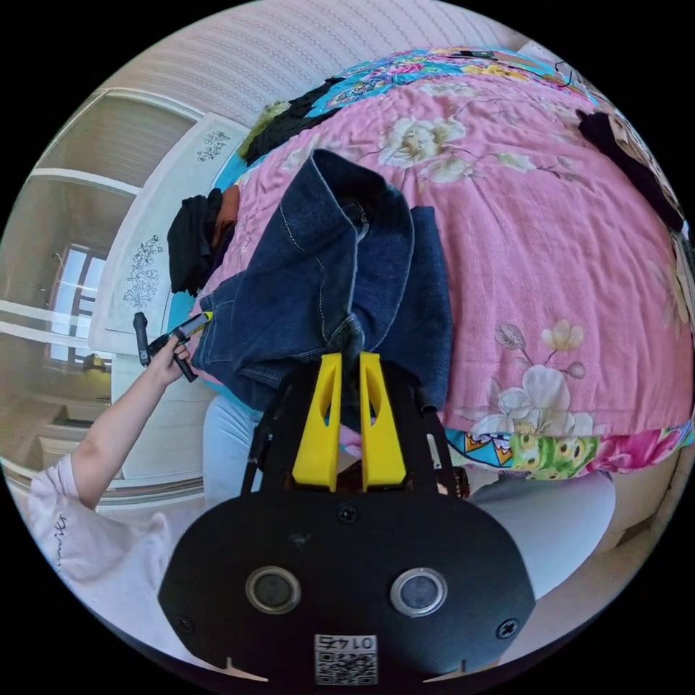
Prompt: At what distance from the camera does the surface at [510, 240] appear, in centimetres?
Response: 15.9 centimetres.

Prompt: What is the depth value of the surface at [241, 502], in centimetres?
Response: 4.5 centimetres.

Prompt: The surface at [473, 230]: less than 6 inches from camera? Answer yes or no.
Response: No.

